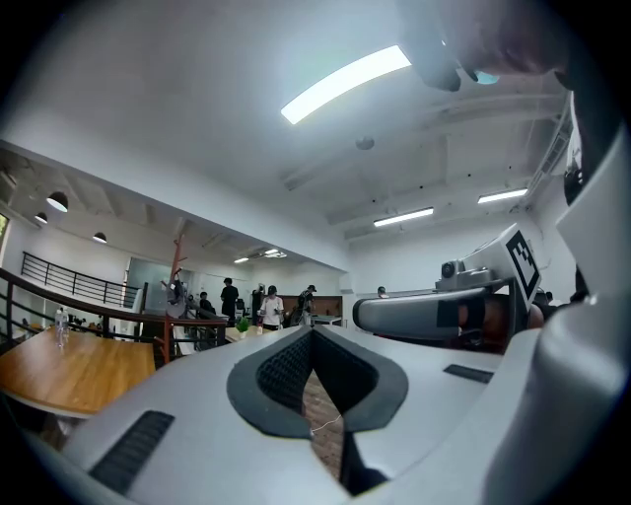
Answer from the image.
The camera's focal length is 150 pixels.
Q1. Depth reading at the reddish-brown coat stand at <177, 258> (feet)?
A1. 2.9 ft

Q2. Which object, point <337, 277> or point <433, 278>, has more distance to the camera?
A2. point <337, 277>

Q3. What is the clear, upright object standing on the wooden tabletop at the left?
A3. A plastic bottle

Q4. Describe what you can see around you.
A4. I see a bright, white-walled indoor space with long ceiling lights, dark railings and several people standing in the background. A wooden table with a clear bottle on it is to the left, near a reddish-brown stand. Grey and black parts of a gripper fill the foreground, and a black-and-white square marker is on the right.

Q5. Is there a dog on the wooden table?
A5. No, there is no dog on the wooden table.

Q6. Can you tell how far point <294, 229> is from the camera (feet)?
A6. 9.4 ft

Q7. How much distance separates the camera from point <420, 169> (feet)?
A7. 7.3 ft

